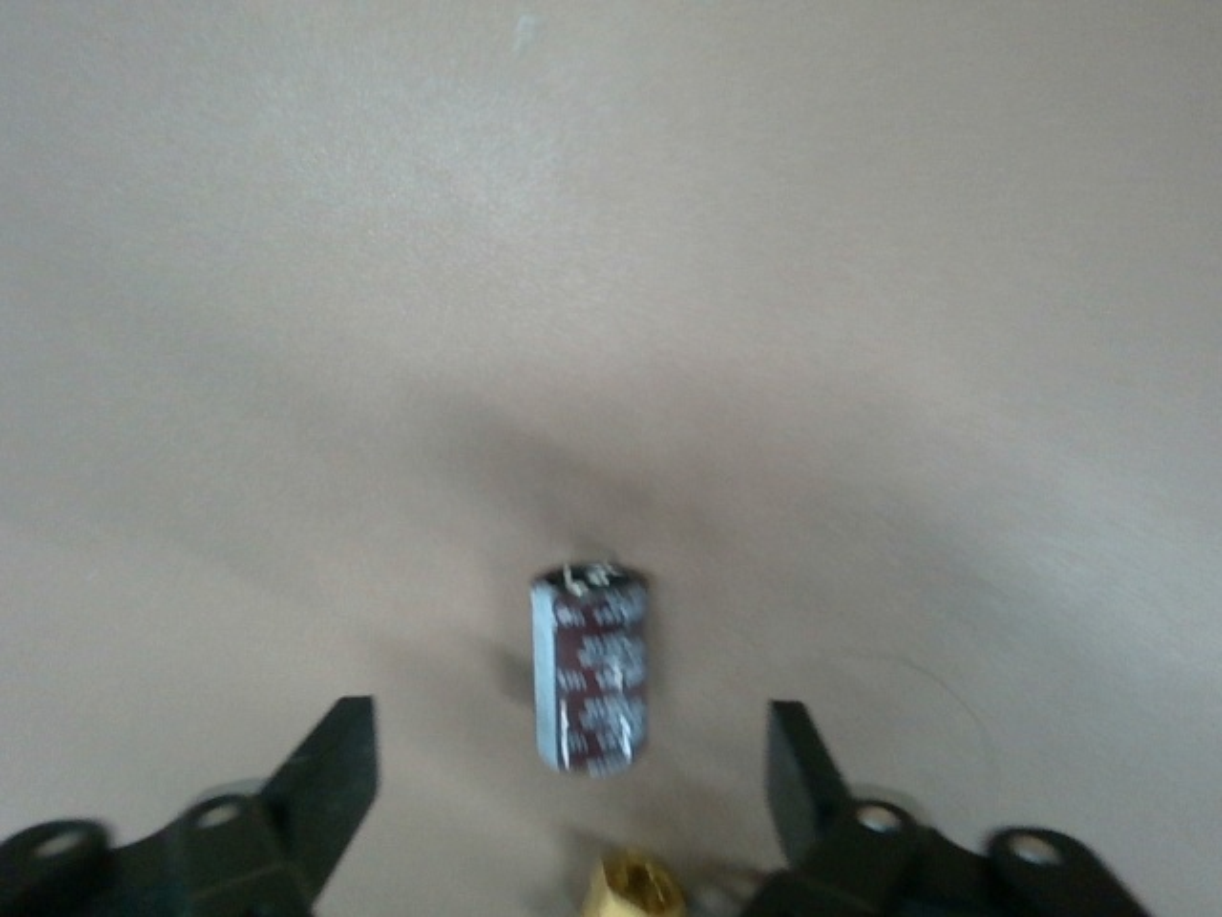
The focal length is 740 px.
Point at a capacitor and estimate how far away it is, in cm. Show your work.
Location: (587, 606)
Endpoints: (589, 564), (589, 774)
Size in pixels = 774 - 564 = 210 px
Real size ≈ 5.2 cm
Distance = focal length * real size / size in pixels = 740 * 5.2 / 210 = 18.3 cm
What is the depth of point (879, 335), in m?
0.192
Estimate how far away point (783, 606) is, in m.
0.205
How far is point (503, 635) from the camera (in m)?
0.210
